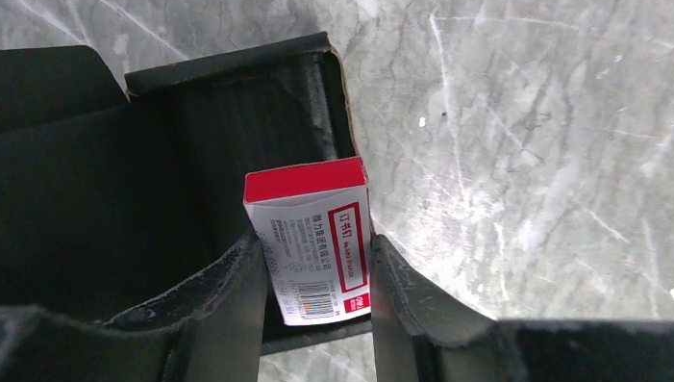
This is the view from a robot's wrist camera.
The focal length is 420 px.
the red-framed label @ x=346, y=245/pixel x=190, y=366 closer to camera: pixel x=190, y=366
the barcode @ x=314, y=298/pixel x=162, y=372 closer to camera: pixel x=162, y=372
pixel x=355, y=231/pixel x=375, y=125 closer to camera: pixel x=355, y=231
